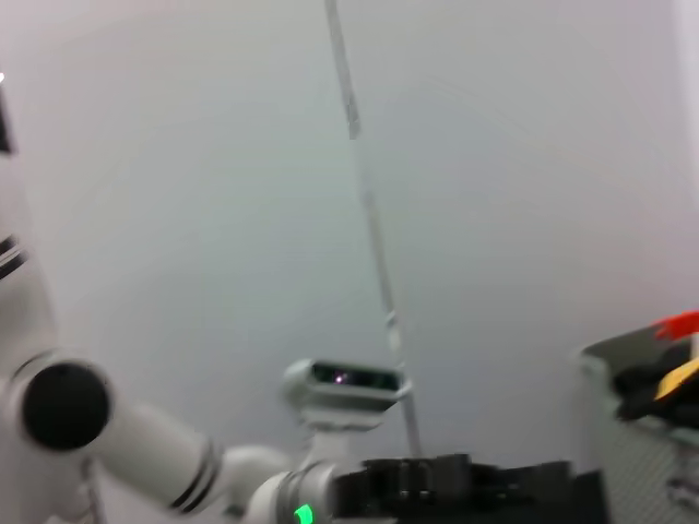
Find the depth of the point at 648,173.
=> 0.781 meters
what depth is the point at 205,241 at
=> 0.768 meters
Work out how far the point at 579,504 is from the camera's viewpoint.
=> 0.721 meters
What's the straight distance from the point at 648,173 over to the point at 222,82?
=> 0.504 meters
